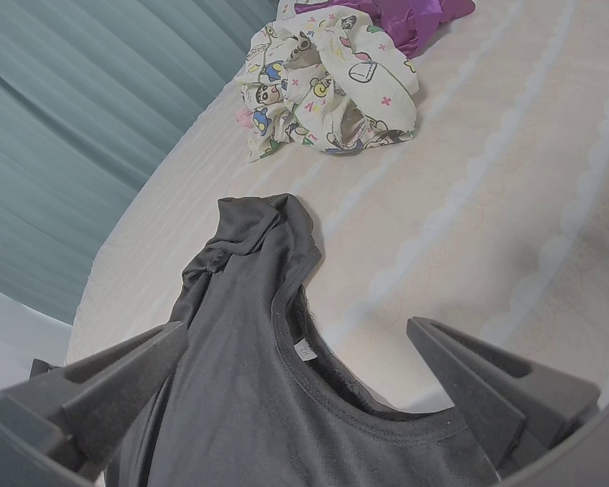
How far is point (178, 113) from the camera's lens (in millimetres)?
1199

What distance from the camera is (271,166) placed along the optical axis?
33.2 centimetres

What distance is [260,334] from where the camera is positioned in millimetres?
202

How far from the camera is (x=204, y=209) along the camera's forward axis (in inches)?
16.16

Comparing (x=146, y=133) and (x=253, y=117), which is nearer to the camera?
(x=253, y=117)

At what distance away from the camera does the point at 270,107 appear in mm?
285

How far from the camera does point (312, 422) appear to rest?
0.145 metres

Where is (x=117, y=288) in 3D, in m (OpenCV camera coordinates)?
(-0.526, 0.146, 0.575)

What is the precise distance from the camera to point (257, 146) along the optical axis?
0.330 m

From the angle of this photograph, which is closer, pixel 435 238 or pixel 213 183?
pixel 435 238

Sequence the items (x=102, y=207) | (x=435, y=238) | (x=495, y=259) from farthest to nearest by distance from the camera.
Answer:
1. (x=102, y=207)
2. (x=435, y=238)
3. (x=495, y=259)

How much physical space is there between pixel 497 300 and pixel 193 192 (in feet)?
1.759

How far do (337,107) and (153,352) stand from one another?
9.82 inches

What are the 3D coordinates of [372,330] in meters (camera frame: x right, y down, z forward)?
(0.046, 0.060, 0.161)

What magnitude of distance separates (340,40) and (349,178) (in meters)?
0.146

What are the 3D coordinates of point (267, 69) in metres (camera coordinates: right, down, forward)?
(-0.046, -0.226, 0.263)

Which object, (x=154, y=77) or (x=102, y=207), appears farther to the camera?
(x=102, y=207)

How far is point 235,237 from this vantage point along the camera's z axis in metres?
0.274

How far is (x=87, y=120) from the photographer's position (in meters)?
0.959

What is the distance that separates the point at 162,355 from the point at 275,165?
0.296 metres

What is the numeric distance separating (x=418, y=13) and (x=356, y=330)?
1.151ft

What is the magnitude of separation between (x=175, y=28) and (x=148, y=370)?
5.246 feet

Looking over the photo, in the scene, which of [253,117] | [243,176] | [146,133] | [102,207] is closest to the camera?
[253,117]
